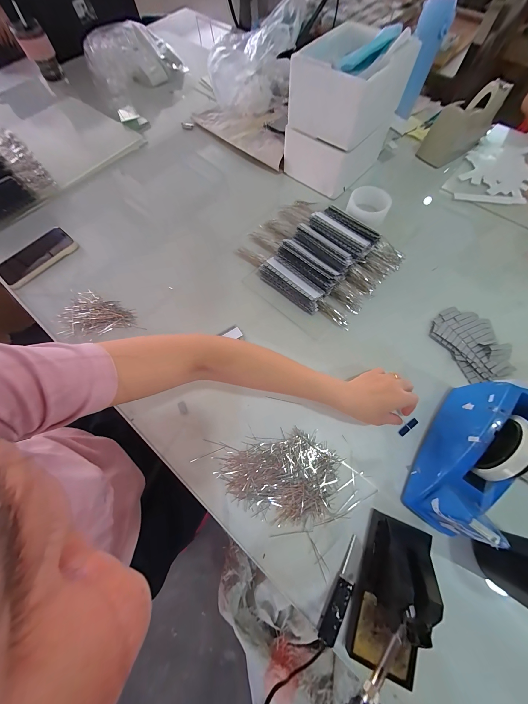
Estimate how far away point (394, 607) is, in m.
0.251
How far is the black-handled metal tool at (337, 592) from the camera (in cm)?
31.2
